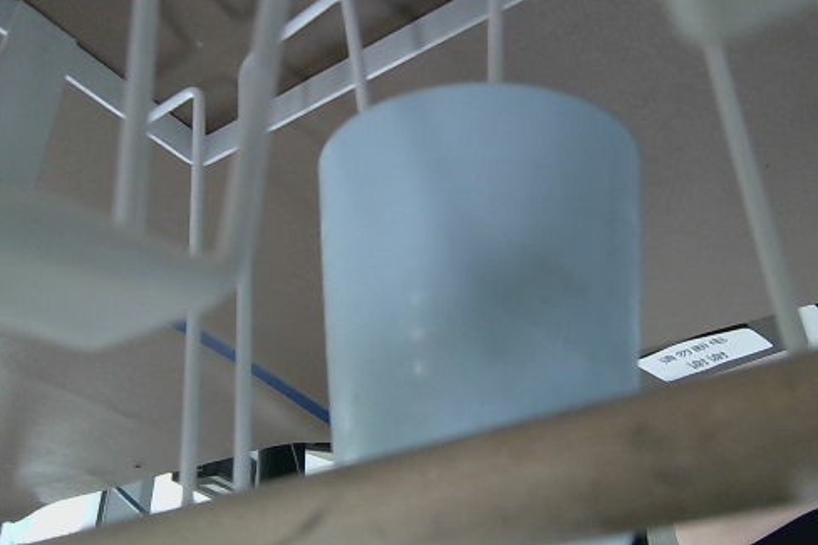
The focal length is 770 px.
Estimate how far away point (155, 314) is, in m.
0.074
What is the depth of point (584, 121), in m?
0.142
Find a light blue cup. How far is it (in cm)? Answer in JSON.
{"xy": [478, 203], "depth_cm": 13.6}
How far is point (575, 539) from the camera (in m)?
0.078
